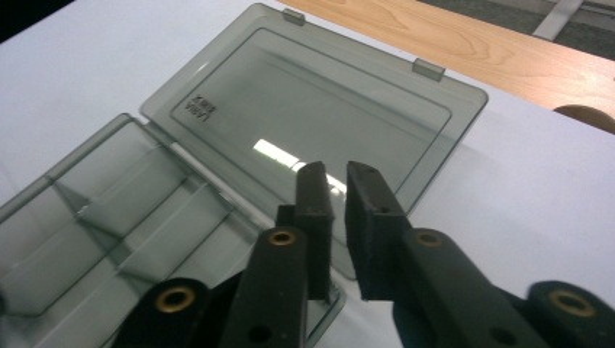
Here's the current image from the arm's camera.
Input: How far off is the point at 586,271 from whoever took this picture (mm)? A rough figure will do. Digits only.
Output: 172
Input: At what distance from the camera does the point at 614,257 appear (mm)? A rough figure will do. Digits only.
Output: 174
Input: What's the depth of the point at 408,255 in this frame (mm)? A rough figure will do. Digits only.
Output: 68
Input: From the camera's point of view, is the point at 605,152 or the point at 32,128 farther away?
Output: point at 32,128
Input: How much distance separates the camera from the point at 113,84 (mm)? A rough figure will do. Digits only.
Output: 308
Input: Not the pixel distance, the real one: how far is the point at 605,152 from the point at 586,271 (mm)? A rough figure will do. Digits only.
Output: 87
